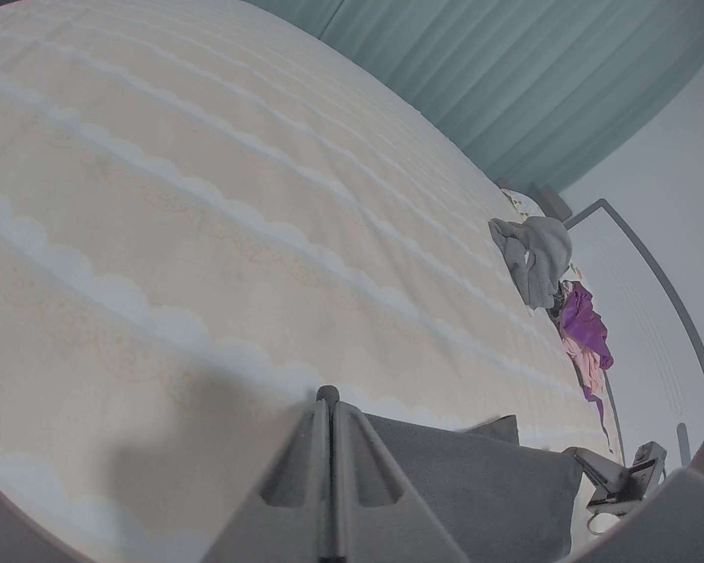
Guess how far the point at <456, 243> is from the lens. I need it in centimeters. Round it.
32cm.

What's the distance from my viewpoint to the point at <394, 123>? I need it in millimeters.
493mm.

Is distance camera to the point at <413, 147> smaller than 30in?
Yes.

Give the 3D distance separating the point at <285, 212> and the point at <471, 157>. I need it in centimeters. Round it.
160cm.

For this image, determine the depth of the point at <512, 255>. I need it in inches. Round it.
17in.

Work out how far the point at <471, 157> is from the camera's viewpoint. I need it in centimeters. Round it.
137cm.

